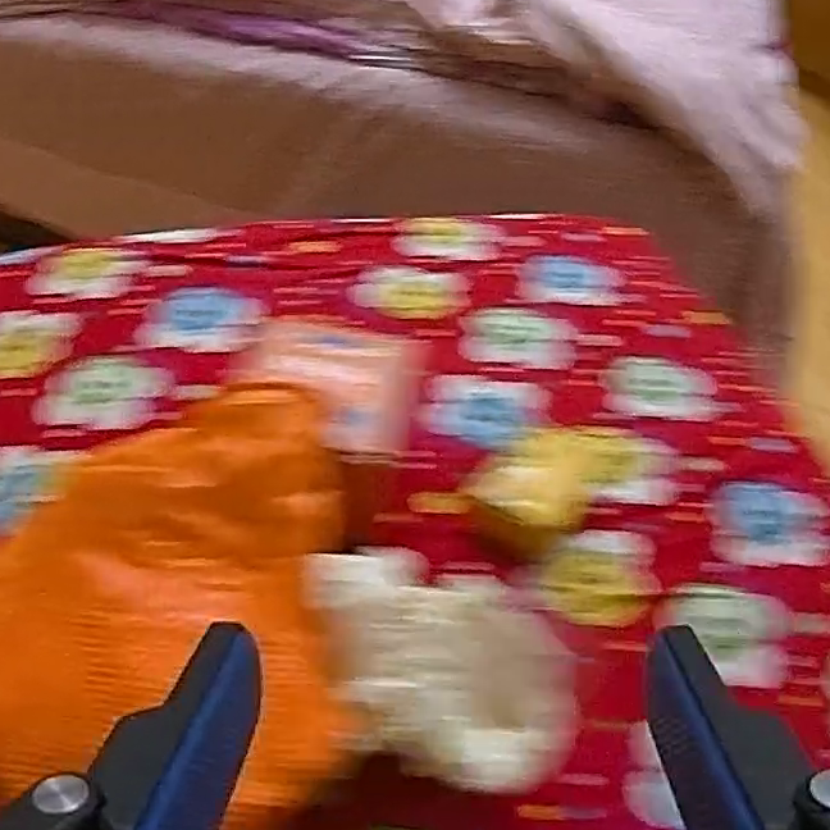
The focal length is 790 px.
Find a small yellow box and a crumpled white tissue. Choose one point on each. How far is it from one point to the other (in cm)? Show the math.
Small yellow box: at (537, 487), depth ≈ 23.7 cm
Crumpled white tissue: at (447, 666), depth ≈ 16.2 cm
Gap in the image plane ≈ 4.2 cm
Depth gap = 23.7 − 16.2 = 7.5 cm
Total distance = √(gap in the image plane² + depth gap²) = √(4.2² + 7.5²) = 8.6 cm
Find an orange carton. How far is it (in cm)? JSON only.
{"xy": [345, 378], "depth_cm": 21.6}
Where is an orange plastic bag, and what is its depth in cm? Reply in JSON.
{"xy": [140, 602], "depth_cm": 16.0}
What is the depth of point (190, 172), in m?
0.908
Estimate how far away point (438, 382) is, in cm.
28.9
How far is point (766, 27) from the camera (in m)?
1.225
